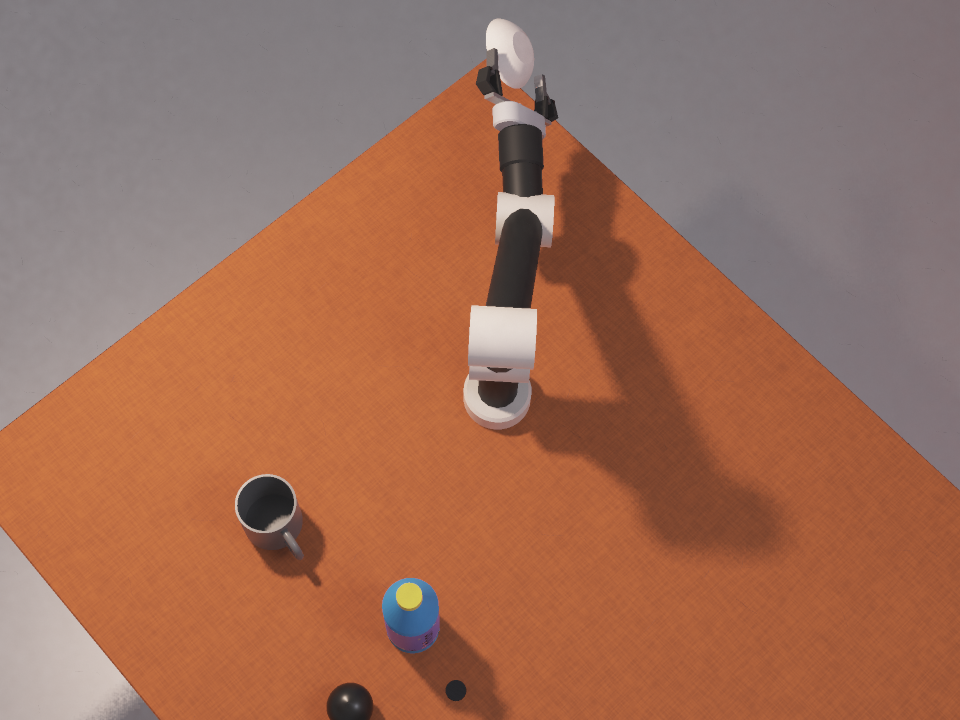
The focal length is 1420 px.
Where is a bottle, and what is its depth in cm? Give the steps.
Pixel: (411, 615)
Opposite edges: (384, 617), (438, 614)
Span in pixels = sqrt((438 - 384)^2 + (617 - 614)^2) = 54 px
Real span: about 6.3 cm
Depth = focal length * real span / span in pixels = 1420 * 6.3 / 54 = 165.7 cm
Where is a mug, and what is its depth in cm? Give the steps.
Pixel: (270, 513)
Opposite edges: (267, 474), (269, 549)
Span in pixels = sqrt((269 - 267)^2 + (549 - 474)^2) = 75 px
Real span: about 9.4 cm
Depth = focal length * real span / span in pixels = 1420 * 9.4 / 75 = 178.0 cm
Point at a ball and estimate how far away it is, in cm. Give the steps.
Pixel: (350, 703)
Opposite edges: (327, 701), (372, 701)
Span in pixels = 372 - 327 = 45 px
Real span: about 5.3 cm
Depth = focal length * real span / span in pixels = 1420 * 5.3 / 45 = 167.2 cm
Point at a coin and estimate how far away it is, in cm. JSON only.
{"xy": [456, 690], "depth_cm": 175.1}
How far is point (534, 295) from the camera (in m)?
1.965
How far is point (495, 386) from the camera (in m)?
1.794
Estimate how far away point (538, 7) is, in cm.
326.1
